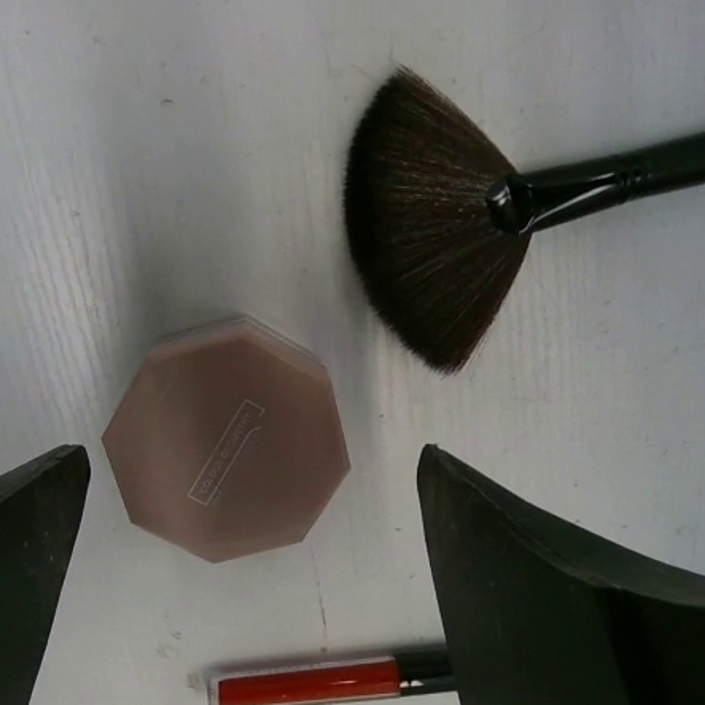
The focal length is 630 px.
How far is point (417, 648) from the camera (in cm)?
22.2
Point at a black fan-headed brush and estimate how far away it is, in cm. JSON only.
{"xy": [428, 239], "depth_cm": 17.0}
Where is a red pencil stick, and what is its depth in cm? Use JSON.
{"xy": [325, 685], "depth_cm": 21.5}
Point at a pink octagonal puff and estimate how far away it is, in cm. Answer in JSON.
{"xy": [226, 459], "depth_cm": 16.9}
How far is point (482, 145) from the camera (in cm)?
17.0
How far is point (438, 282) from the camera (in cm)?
17.3
